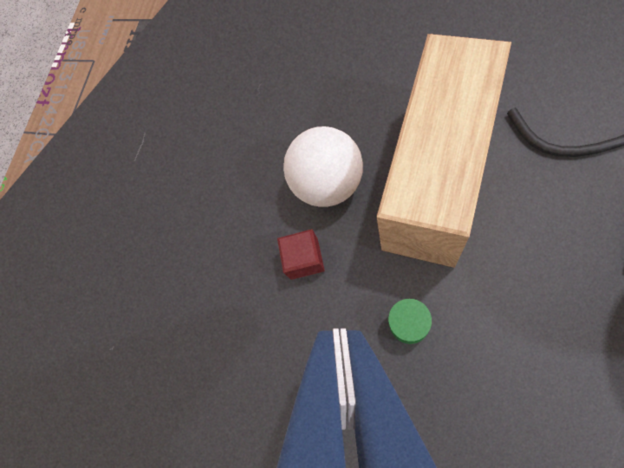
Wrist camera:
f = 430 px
### The point at (81, 121) nearer to the lens than the cap at (410, 321)?
No.

### Please tell me the depth of the block at (301, 255) as seen from the camera. Report lengths in m. Roughly is fine.
0.21 meters.

### What is the direct line distance between the block at (301, 255) and the cap at (410, 321) (m)? Roughly is fine.
0.06 meters.

### The ball at (323, 166) — depth (m)? Roughly is fine.
0.20 meters.

### I need to know which is nearer the camera, the point at (81, 139) or the point at (241, 347).
The point at (241, 347).

### The ball at (323, 166) and the point at (270, 182): distance (m)? Roughly is fine.
0.05 meters.

### How far away from the viewer does the point at (601, 203) sit (m)? Roughly is fine.
0.21 meters.

